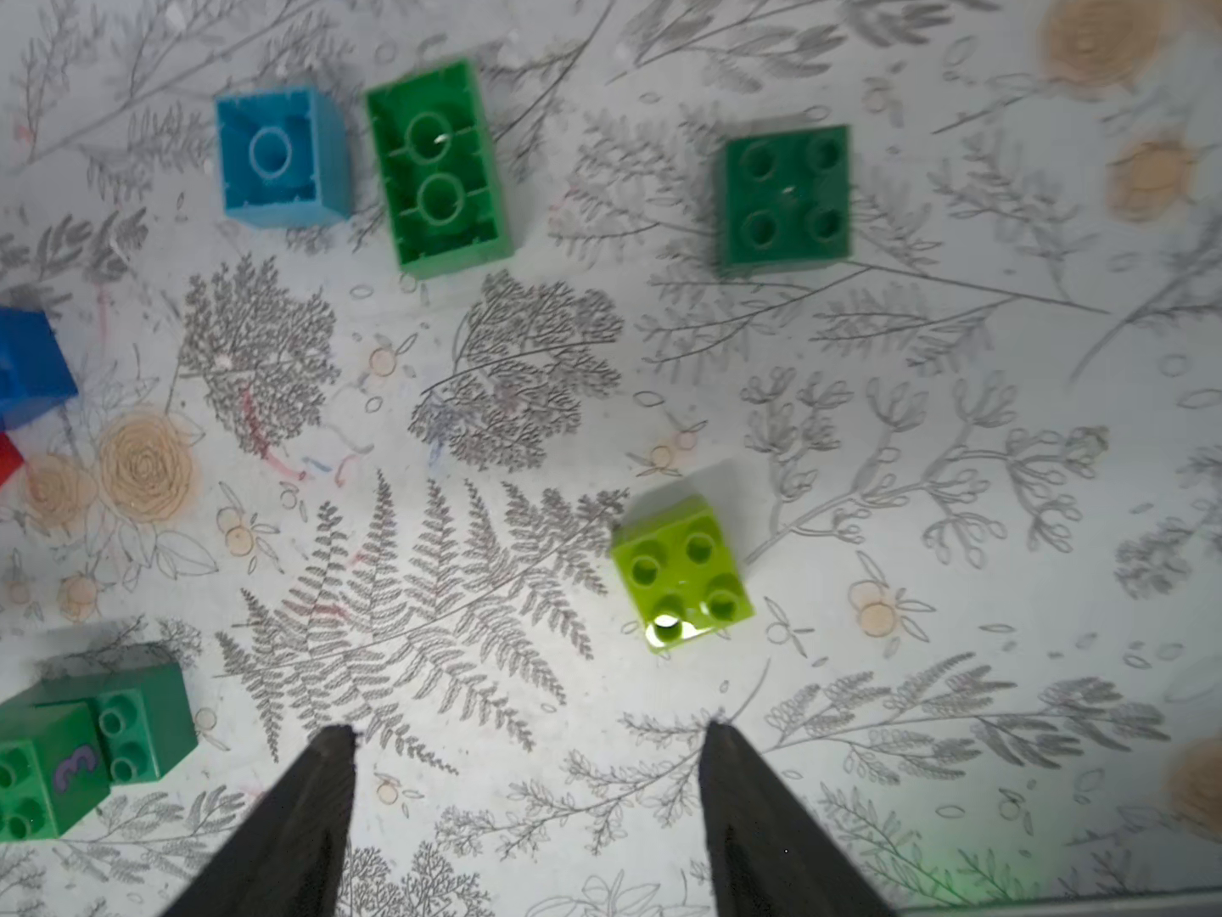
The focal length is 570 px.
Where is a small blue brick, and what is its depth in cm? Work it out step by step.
Position in the image: (283, 136)
Opposite edges: (220, 163), (348, 153)
Apparent size = √((348 - 220)² + (163 - 153)²) = 128 px
Actual size ≈ 3.7 cm
Depth = focal length × actual size / apparent size = 570 × 3.7 / 128 = 16.5 cm
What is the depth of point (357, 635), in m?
0.20
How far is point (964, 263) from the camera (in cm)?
16.3
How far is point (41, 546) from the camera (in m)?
0.22
